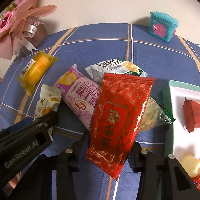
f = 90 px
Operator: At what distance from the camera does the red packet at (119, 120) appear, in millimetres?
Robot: I'd estimate 85 millimetres.
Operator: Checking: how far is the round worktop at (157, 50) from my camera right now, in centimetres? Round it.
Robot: Somewhere near 17 centimetres.
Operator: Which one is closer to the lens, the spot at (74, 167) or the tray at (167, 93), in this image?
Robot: That's the spot at (74, 167).
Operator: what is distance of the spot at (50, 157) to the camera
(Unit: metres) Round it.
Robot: Maybe 0.07 metres.
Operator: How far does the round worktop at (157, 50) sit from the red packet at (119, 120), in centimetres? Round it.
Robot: Best guess: 20 centimetres.
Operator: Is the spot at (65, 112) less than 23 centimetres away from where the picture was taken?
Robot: yep
